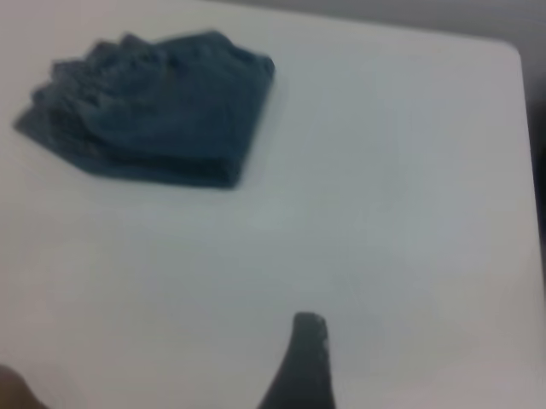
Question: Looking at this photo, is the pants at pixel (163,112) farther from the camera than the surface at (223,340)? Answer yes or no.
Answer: yes

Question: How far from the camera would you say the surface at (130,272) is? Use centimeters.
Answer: 49.8 cm

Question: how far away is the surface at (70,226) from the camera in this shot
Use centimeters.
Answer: 52.9 cm

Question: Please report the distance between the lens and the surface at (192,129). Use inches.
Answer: 22.2 in

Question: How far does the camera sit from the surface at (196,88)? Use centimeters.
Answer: 59.6 cm

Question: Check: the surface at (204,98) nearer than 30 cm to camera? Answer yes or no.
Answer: no

